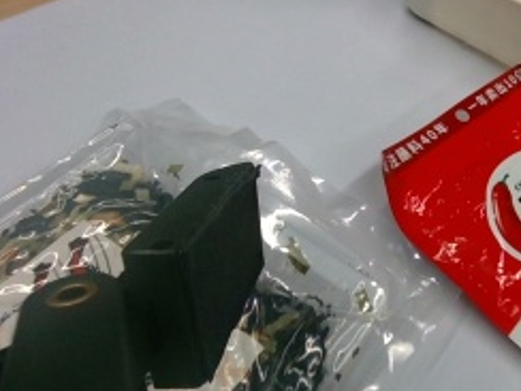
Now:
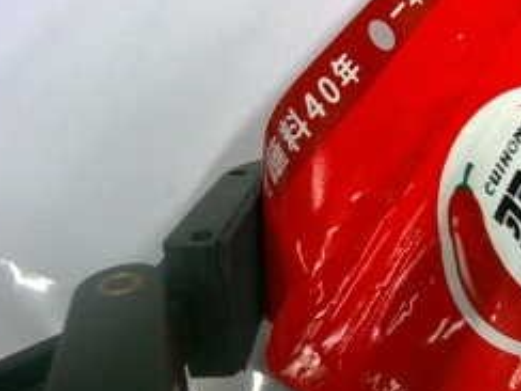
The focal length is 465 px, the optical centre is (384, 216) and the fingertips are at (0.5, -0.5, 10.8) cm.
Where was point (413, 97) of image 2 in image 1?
[477, 142]
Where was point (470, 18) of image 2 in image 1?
[515, 112]
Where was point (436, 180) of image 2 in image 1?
[487, 178]
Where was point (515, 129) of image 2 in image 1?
out of view
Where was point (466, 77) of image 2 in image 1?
[509, 138]
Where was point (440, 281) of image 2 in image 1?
[484, 219]
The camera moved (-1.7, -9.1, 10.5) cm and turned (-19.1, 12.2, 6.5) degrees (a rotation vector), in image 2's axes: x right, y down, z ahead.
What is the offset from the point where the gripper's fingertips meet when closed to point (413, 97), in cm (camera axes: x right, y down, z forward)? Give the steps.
In image 1: (477, 142)
Lens distortion: small
Without the rotation = (477, 142) rotated by (19.1, -12.2, -6.5) degrees = (362, -35)
Parallax in y = -35 - 97 = -132 px
Pixels from centre = -35 - 216 = -251 px
Depth = (focal length * move down - pixels from centre * move ahead) / parallax = (465 * (-9.1) - (-251) * 10.5) / (-132) = (-4231.5 - (-2635.5)) / (-132) = -1596 / (-132) = 12.1 cm
Right of the camera = (x - centre x) * depth / focal length = (413 - 384) * 12.1 / 465 = 0.8 cm
Down from the camera = (y - centre y) * depth / focal length = (97 - 216) * 12.1 / 465 = -3.1 cm
Offset = (right, down, depth) - fingertips = (0.8, -3.1, 12.1) - (0.5, -0.5, 10.8) = (0.3, -2.6, 1.3) cm
Between the fingers? no
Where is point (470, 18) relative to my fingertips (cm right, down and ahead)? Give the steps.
In image 1: (515, 112)
Lens distortion: small
Without the rotation = (515, 112) rotated by (19.1, -12.2, -6.5) degrees = (400, -75)
Parallax in y = -75 - 18 = -93 px
Pixels from centre = -75 - 216 = -291 px
Depth = (focal length * move down - pixels from centre * move ahead) / parallax = (465 * (-9.1) - (-291) * 10.5) / (-93) = (-4231.5 - (-3055.5)) / (-93) = -1176 / (-93) = 12.6 cm
Right of the camera = (x - centre x) * depth / focal length = (470 - 384) * 12.6 / 465 = 2.3 cm
Down from the camera = (y - centre y) * depth / focal length = (18 - 216) * 12.6 / 465 = -5.4 cm
Offset = (right, down, depth) - fingertips = (2.3, -5.4, 12.6) - (0.5, -0.5, 10.8) = (1.8, -4.9, 1.8) cm
Between the fingers? no
